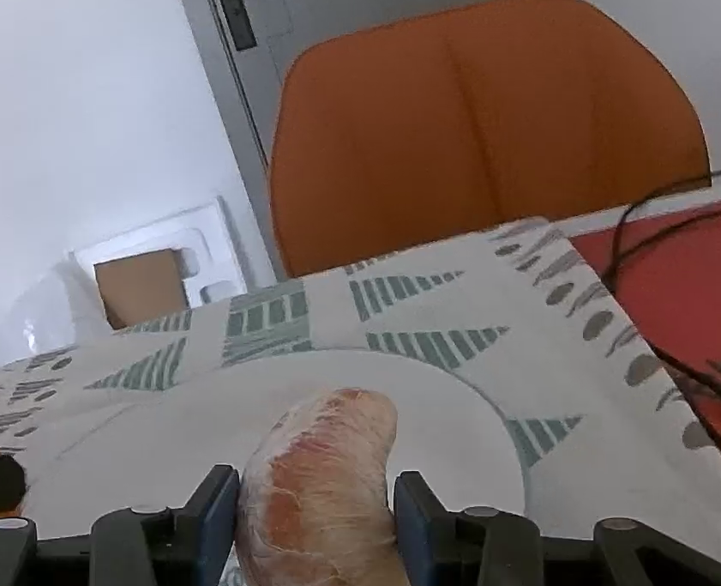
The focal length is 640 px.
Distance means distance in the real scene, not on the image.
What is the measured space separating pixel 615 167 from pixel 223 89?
1.149 metres

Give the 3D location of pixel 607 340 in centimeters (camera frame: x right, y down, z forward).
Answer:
(11.4, 2.0, 27.9)

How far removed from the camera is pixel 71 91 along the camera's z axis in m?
1.524

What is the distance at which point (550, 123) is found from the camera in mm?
682

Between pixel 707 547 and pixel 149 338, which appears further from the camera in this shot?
pixel 149 338

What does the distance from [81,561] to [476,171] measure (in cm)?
66.9

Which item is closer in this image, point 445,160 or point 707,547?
point 707,547

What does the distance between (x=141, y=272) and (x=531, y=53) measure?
128.9 cm

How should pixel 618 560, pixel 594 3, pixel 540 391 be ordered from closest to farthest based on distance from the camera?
pixel 618 560 < pixel 540 391 < pixel 594 3

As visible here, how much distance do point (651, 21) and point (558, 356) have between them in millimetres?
1052

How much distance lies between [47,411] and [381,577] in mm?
348

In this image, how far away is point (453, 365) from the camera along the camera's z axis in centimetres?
31.6

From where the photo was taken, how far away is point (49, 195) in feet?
5.335

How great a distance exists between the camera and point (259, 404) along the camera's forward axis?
11.05 inches

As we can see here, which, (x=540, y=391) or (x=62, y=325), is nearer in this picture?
(x=540, y=391)

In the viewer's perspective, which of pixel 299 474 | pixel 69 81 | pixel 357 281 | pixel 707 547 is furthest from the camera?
pixel 69 81

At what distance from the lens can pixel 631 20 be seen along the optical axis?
3.717 ft

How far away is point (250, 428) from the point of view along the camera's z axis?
276 mm

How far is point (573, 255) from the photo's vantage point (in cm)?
36.2

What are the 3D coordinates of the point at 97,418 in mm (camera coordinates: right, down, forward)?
(-159, 75, 361)

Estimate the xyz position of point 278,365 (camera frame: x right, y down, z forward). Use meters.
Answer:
(-0.037, 0.033, 0.290)

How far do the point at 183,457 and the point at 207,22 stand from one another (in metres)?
1.455

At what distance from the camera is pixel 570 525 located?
20.4 cm
